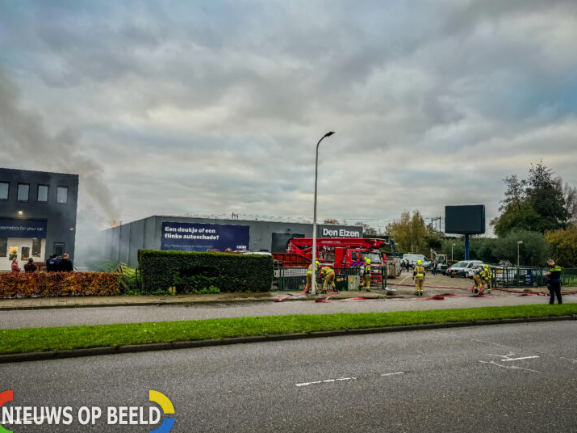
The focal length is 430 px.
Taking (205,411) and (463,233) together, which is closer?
(205,411)

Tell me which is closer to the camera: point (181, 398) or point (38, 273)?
point (181, 398)

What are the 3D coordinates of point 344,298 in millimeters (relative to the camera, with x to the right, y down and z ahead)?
(2395, 3530, 18334)

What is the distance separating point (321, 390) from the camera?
5719 millimetres

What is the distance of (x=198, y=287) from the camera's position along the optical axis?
18385 mm

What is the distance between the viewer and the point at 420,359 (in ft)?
25.1

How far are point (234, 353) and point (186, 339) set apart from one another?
3.73 ft

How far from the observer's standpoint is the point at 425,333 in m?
10.6

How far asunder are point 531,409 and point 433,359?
8.30ft

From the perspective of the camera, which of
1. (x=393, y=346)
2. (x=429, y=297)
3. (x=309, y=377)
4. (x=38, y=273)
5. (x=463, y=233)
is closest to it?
(x=309, y=377)

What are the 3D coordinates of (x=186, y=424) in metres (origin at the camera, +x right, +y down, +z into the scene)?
(-1.09, 2.21, 4.51)

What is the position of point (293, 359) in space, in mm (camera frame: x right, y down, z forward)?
(86, 2528, 7548)

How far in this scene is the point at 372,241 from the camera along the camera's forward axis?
26297 mm

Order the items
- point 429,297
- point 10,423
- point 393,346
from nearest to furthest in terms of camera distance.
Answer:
point 10,423 < point 393,346 < point 429,297

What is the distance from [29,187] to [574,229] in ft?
203

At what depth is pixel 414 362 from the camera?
7.40 metres

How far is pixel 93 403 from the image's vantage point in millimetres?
5112

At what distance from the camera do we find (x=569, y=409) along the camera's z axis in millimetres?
5205

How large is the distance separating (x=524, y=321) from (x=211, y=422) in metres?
11.6

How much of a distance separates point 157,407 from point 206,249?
106 feet

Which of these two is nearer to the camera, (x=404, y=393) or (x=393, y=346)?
(x=404, y=393)

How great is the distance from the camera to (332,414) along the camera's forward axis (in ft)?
16.0

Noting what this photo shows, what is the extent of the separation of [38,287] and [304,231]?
2911 centimetres
